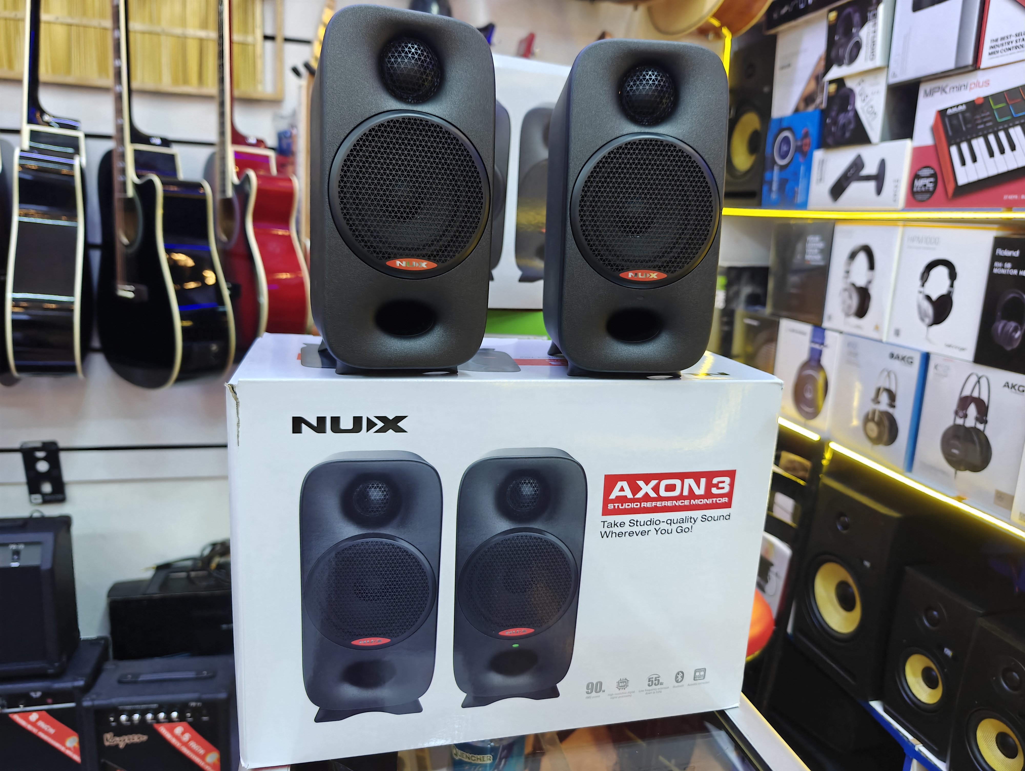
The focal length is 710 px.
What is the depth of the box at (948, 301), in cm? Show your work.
Edges: (951, 227), (928, 350)
Actual size ~ 22.5 cm
Apparent size = sqrt((951 - 928)**2 + (350 - 227)**2) = 125 px
Distance = focal length * actual size / apparent size = 710 * 22.5 / 125 = 127.8 cm
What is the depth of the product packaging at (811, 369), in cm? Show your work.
Edges: (810, 325), (798, 422)
Actual size ~ 22.5 cm
Apparent size = sqrt((810 - 798)**2 + (422 - 325)**2) = 98 px
Distance = focal length * actual size / apparent size = 710 * 22.5 / 98 = 163.0 cm
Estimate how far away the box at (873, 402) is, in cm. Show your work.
Edges: (890, 344), (872, 457)
Actual size ~ 23.1 cm
Apparent size = sqrt((890 - 872)**2 + (457 - 344)**2) = 114 px
Distance = focal length * actual size / apparent size = 710 * 23.1 / 114 = 143.9 cm
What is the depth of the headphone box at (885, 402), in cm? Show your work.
Edges: (891, 344), (872, 457)
Actual size ~ 23.1 cm
Apparent size = sqrt((891 - 872)**2 + (457 - 344)**2) = 115 px
Distance = focal length * actual size / apparent size = 710 * 23.1 / 115 = 142.6 cm
